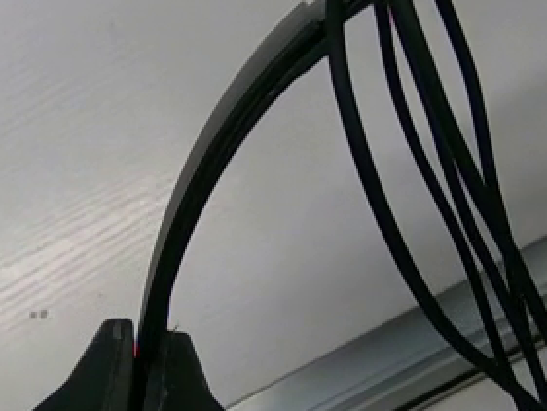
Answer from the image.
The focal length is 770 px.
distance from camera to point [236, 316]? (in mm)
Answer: 363
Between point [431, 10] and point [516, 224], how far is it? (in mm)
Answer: 105
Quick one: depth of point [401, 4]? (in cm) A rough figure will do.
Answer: 11
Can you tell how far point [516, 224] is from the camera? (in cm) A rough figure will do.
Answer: 36
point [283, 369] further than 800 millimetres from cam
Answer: no
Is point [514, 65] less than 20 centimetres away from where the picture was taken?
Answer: no
